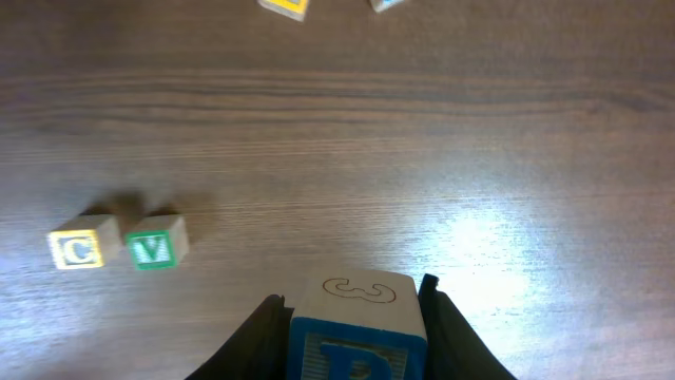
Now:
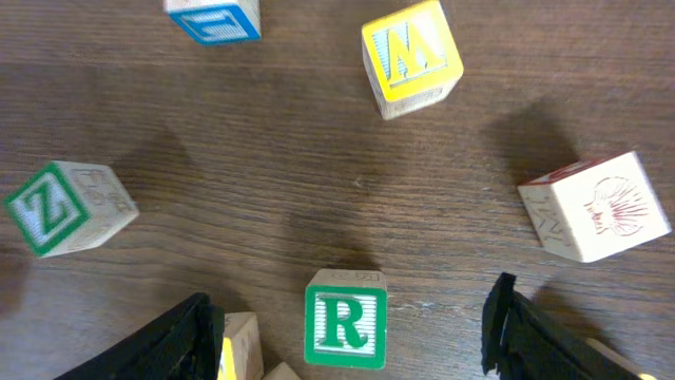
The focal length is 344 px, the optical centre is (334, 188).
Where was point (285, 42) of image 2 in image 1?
out of view
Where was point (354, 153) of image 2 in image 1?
out of view
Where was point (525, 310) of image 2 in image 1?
on the gripper
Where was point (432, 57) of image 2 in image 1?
out of view
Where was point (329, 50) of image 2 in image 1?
out of view
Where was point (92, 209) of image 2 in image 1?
out of view
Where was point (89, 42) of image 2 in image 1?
out of view
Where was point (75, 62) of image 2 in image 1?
out of view
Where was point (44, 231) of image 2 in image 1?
out of view
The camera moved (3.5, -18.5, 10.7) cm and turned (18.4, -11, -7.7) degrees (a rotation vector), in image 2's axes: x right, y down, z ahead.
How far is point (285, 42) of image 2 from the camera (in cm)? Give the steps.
In image 1: out of view, so can't triangulate
Depth by eye ~ 16.5 cm
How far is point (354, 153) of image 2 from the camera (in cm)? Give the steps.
In image 1: out of view, so can't triangulate
Depth by eye ~ 16.0 cm
